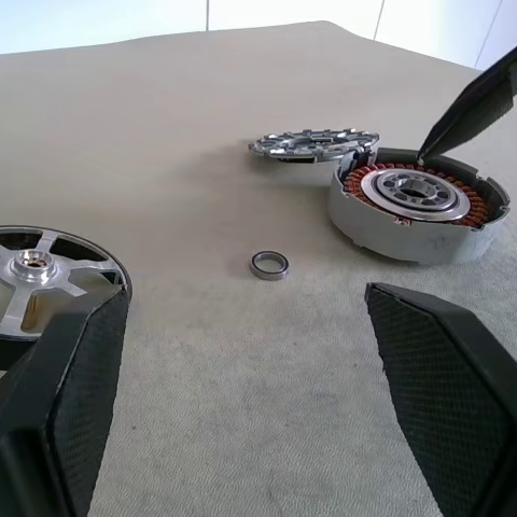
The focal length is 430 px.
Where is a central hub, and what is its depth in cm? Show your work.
Location: (31, 264)
Edge pixels: (10, 266), (55, 266)
Span in pixels = 55 - 10 = 45 px
Real span ≈ 1.8 cm
Distance = focal length * real span / span in pixels = 430 * 1.8 / 45 = 17.2 cm
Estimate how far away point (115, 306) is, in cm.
9.3
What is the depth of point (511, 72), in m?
0.209
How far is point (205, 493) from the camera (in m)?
0.136
